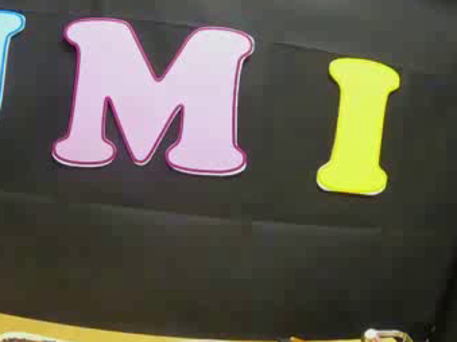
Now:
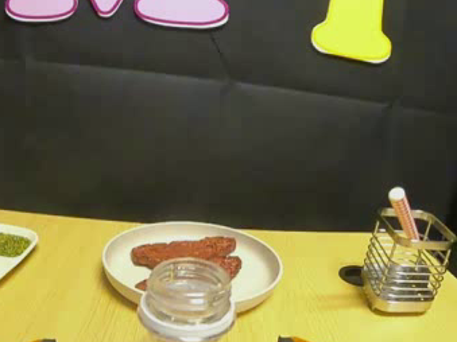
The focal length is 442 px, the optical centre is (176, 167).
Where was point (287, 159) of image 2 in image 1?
[293, 281]
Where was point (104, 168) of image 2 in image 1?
[138, 290]
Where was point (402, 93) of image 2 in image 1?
[394, 219]
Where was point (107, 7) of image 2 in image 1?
[141, 156]
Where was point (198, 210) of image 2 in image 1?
[217, 327]
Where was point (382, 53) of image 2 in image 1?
[378, 185]
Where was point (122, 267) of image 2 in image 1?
out of view
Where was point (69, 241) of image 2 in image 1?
out of view
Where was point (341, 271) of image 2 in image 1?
out of view
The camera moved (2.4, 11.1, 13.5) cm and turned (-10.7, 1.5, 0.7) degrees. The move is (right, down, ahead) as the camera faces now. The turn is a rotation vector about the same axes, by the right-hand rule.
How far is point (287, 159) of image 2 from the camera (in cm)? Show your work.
Same point in image 1: (293, 281)
Lens distortion: too large to triangulate
Estimated depth ~ 72.0 cm
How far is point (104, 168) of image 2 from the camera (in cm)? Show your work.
Same point in image 1: (138, 290)
Lens distortion: too large to triangulate
Estimated depth ~ 69.9 cm
